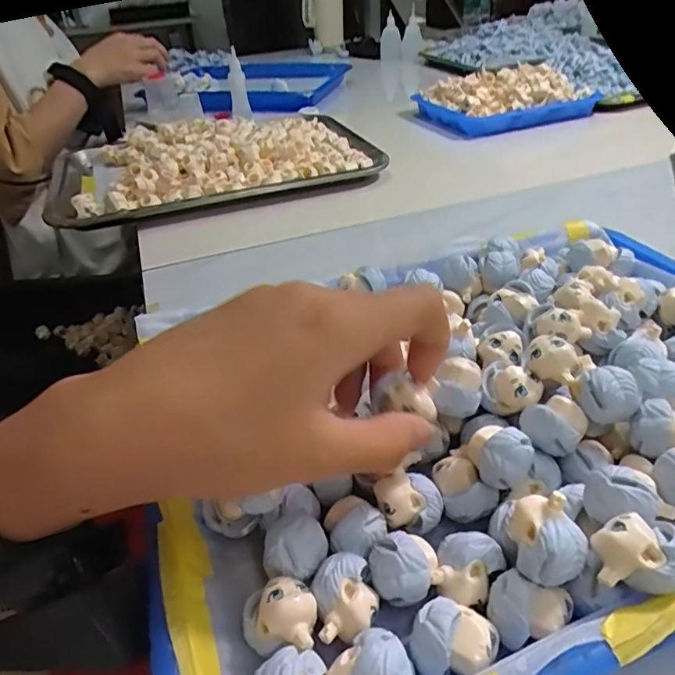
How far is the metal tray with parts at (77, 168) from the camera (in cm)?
60.4
